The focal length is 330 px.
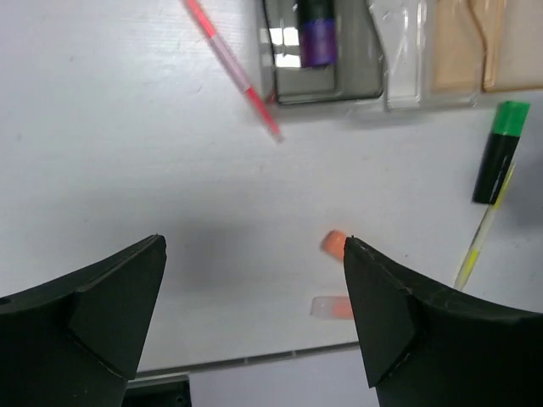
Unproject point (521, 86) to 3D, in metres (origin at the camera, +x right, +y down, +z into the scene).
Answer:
(0.258, -0.122, 0.332)

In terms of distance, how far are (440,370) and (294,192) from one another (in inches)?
10.01

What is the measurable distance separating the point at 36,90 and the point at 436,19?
345 mm

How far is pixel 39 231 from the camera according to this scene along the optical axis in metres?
0.283

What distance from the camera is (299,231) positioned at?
12.93 inches

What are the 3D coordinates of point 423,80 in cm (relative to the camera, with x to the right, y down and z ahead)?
(14.9, -11.9, 31.1)

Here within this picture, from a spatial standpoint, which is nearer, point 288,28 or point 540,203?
point 288,28

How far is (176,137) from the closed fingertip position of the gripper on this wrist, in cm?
17.0

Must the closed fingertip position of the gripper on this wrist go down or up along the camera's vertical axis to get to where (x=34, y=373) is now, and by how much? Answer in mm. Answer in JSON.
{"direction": "down", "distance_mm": 18}

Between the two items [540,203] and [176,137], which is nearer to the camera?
[176,137]

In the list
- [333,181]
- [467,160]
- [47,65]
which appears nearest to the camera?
[47,65]

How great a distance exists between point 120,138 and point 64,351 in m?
0.230

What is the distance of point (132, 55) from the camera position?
0.261m

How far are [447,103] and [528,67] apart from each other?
3.64 inches

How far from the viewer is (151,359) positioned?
1.101ft

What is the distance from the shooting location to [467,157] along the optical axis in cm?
34.2

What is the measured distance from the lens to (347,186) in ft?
1.067

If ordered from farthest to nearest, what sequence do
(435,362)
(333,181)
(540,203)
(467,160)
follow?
1. (540,203)
2. (467,160)
3. (333,181)
4. (435,362)

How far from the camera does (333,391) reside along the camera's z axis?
0.387 m

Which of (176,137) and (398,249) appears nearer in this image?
(176,137)

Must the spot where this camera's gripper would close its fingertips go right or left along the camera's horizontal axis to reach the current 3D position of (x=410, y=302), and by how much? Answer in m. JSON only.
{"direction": "right", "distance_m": 0.040}

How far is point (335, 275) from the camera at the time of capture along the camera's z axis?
1.145 ft

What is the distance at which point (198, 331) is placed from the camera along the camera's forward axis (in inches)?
13.26

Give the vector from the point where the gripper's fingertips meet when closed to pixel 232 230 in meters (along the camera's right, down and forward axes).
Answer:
(-0.026, 0.005, 0.165)

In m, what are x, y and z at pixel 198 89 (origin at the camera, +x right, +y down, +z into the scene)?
(-0.056, -0.098, 0.277)

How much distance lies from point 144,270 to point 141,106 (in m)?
0.190

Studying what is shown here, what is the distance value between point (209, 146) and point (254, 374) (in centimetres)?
24.8
